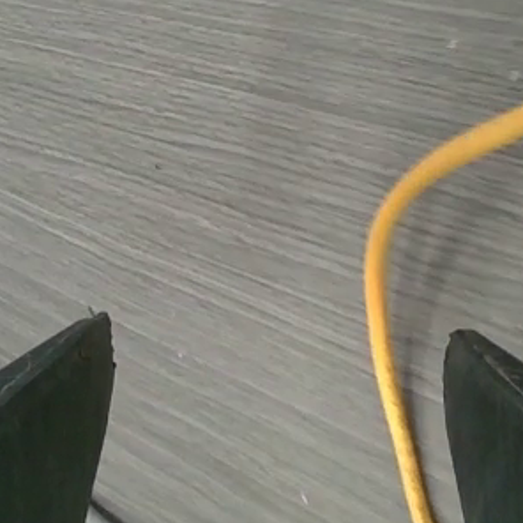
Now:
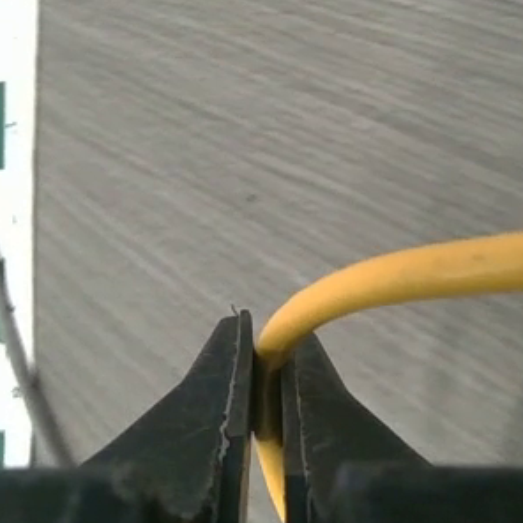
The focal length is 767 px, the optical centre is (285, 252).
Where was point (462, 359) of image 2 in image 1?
[332, 255]
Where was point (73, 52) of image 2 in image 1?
out of view
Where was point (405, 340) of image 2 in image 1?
[289, 251]
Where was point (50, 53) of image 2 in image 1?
out of view
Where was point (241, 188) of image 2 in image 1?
[147, 160]
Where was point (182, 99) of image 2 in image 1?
[89, 97]
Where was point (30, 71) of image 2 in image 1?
out of view
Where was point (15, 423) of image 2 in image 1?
out of view
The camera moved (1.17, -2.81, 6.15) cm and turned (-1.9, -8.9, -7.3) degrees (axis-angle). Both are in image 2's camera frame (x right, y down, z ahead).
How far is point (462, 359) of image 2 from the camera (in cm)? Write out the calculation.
Same point in image 1: (332, 255)
Lens distortion: small
Without the rotation = (332, 255) rotated by (1.9, 8.9, 7.3) degrees = (454, 243)
Shift in y = 243 - 359 = -116 px
Pixels from centre = 243 - 252 = -9 px
Depth = (focal length * move down - pixels from centre * move ahead) / shift = (767 * (-2.81) - (-9) * 6.15) / (-116) = (-2155.27 - (-55.35)) / (-116) = -2099.92 / (-116) = 18.1 cm
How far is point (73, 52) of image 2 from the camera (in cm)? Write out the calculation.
Same point in image 1: out of view, so can't triangulate
Depth by eye: about 28.2 cm
